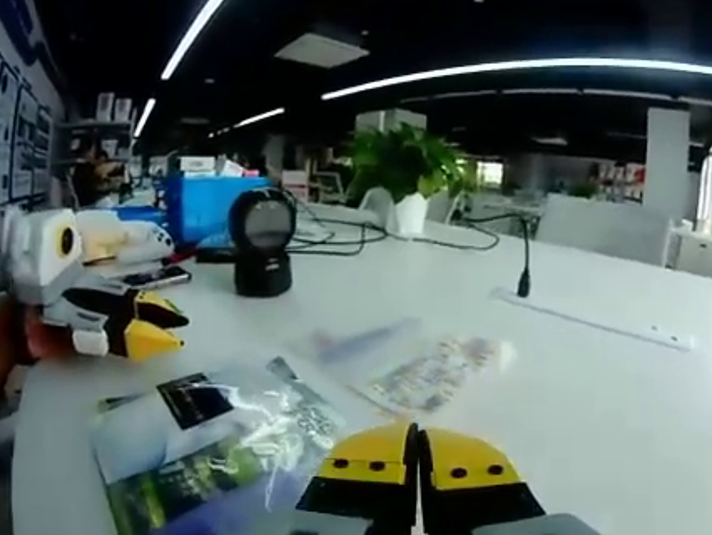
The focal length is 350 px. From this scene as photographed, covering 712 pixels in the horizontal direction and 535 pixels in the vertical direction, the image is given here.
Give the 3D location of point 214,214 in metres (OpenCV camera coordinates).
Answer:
(-0.321, -0.112, 0.745)

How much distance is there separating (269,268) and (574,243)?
93.6 cm

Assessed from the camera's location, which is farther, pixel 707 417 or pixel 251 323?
pixel 251 323

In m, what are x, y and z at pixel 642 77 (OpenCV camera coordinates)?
(3.460, -2.445, 2.873)

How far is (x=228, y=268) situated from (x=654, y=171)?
5349 mm

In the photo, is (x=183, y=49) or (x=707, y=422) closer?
(x=707, y=422)

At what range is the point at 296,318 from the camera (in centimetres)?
39.3

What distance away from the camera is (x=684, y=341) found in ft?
0.922

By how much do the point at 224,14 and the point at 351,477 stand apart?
14.349ft

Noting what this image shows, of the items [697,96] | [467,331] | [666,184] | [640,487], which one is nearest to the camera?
[640,487]

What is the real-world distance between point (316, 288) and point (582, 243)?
86.9 centimetres

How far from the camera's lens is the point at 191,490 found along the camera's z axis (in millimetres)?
138

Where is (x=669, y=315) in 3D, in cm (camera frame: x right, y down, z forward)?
(45.4, 7.8, 36.8)

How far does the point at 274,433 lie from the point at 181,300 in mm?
303

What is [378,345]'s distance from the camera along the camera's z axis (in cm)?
33.3

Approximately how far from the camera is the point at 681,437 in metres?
0.148

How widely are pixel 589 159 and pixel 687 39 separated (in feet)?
8.871

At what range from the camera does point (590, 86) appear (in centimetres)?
348.3

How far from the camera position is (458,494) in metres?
0.067

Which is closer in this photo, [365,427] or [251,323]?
[365,427]

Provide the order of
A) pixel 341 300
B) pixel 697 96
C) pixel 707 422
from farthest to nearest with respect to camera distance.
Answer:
pixel 697 96 > pixel 341 300 > pixel 707 422

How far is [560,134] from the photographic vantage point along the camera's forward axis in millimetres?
4422

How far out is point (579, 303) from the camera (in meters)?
0.436
